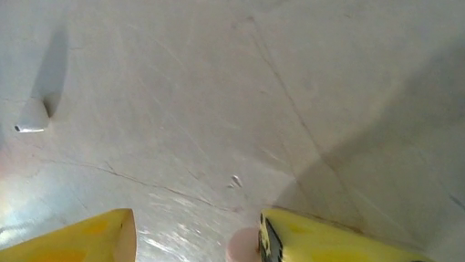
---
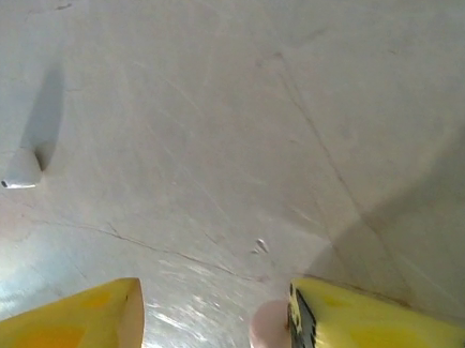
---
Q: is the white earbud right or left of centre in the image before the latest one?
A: left
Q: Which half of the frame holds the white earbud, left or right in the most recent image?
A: left
